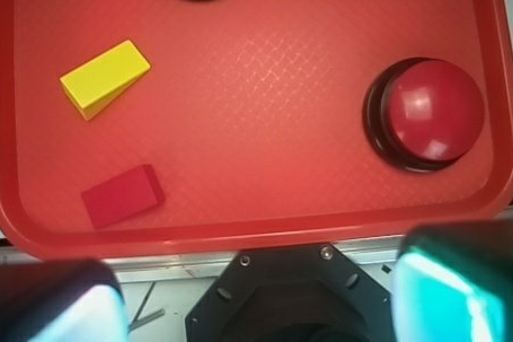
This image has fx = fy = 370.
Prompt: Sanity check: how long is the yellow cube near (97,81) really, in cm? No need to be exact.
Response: The longest visible dimension of the yellow cube near (97,81) is 6 cm.

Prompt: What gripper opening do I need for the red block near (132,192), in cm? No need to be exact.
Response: From the image, the width of the red block near (132,192) is estimated at 3 cm.

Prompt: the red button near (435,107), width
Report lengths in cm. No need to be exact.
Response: The width of the red button near (435,107) is 7 cm.

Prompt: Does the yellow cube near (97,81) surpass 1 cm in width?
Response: yes

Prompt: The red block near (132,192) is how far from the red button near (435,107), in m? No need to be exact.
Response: Measured point to point, the red button near (435,107) and the red block near (132,192) are 0.22 m apart.

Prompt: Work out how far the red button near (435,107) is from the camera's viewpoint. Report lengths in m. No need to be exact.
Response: From the viewpoint of this photo, the red button near (435,107) is 0.24 m away.

